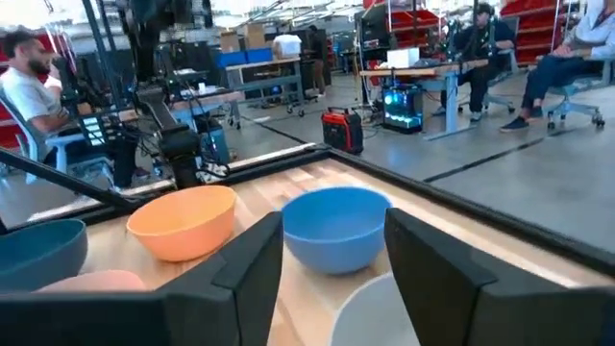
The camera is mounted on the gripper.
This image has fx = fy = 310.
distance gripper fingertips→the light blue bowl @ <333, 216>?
37 centimeters
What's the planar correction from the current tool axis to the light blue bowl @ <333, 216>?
right 3 centimeters and down 17 centimeters
